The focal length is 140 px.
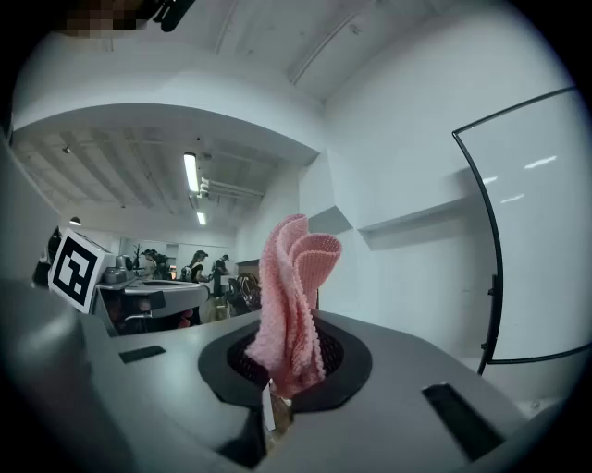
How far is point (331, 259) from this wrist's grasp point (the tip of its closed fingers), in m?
0.050

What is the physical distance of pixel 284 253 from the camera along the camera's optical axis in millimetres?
91

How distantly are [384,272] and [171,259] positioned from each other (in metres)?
6.658

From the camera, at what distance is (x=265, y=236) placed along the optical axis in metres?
2.600

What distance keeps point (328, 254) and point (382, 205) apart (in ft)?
2.727

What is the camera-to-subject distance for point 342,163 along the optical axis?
1019 mm

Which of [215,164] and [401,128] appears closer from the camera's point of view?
[401,128]

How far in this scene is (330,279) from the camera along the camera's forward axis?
1034 mm

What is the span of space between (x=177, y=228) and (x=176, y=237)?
370mm

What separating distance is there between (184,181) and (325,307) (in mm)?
4195

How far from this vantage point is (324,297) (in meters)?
1.075

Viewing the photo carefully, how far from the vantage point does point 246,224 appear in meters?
4.189

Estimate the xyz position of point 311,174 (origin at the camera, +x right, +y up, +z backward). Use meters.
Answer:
(0.132, 0.533, -1.118)

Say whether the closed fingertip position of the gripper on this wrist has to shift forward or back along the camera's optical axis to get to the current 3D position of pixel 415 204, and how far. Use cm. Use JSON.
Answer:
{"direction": "forward", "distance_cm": 47.0}

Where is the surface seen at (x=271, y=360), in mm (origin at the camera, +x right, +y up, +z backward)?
(-13, -67, -61)

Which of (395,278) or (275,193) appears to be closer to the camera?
(395,278)

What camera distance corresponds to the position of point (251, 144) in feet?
3.078

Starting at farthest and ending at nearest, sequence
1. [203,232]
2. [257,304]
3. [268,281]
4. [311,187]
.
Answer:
[203,232]
[257,304]
[311,187]
[268,281]

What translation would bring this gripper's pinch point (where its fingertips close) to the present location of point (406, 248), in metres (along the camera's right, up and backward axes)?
(0.697, -0.016, -0.630)

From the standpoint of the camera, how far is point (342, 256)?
3.140ft

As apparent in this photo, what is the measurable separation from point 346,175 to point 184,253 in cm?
610.6

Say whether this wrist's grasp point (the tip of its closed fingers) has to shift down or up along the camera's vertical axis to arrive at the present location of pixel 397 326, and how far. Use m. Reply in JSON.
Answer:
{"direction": "down", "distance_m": 0.530}

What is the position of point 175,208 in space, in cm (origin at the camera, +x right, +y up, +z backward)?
(-448.6, 107.5, -422.2)

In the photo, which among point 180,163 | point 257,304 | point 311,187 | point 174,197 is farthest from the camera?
point 174,197

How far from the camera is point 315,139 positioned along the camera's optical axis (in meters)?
1.056

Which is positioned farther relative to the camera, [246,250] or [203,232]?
[203,232]

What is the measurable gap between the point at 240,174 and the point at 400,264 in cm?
313.9
